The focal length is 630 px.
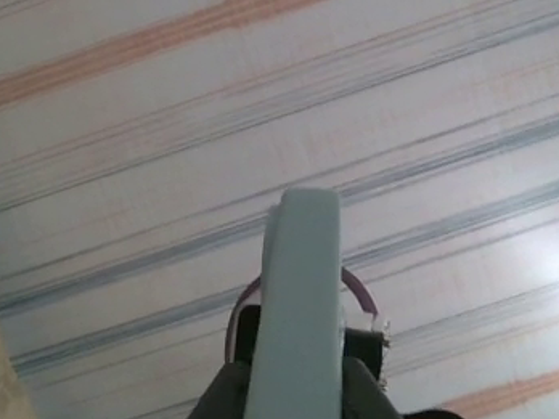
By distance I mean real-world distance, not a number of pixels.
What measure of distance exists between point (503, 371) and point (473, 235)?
17.6 cm

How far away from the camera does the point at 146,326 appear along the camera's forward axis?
2.398ft

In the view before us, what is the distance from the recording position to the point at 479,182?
698 millimetres

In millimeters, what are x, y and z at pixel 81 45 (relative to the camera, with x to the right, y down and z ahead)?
(-209, -173, 650)

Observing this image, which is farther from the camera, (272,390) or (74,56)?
(74,56)

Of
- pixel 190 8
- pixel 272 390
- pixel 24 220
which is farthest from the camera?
pixel 24 220

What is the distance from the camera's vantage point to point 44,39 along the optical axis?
25.50 inches

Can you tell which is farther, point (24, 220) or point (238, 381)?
point (24, 220)

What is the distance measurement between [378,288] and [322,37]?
289mm

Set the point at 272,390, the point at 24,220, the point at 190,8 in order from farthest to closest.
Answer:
the point at 24,220 → the point at 190,8 → the point at 272,390

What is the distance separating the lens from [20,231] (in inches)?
27.53

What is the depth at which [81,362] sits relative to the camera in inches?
29.14

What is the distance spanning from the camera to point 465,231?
711mm

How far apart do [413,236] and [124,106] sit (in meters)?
0.351

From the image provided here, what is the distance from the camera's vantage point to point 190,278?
71.8cm

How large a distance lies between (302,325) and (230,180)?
618mm

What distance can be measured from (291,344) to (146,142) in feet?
2.056

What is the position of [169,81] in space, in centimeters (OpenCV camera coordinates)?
(-11.7, -13.7, 66.2)

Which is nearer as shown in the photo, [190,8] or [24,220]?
[190,8]

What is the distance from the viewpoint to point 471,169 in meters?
0.694

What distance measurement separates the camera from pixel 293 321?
7.7cm

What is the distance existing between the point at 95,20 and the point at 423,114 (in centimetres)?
36.3

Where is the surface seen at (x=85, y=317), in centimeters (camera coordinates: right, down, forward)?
(-22.2, 12.3, 72.6)
